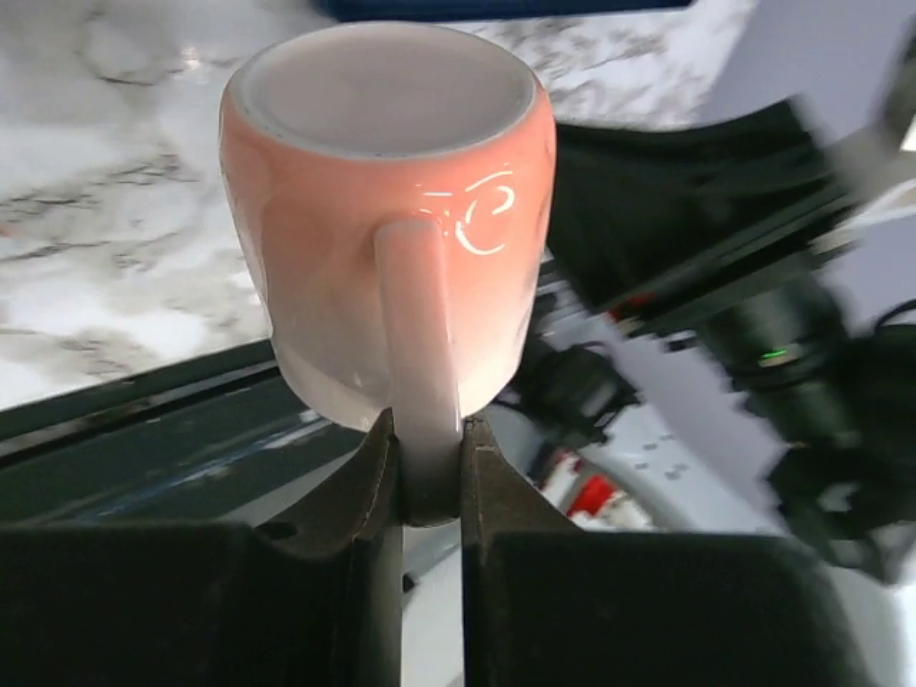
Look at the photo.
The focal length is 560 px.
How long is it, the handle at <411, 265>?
Approx. 6.4 centimetres.
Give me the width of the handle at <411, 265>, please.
Approx. 1.3 centimetres.
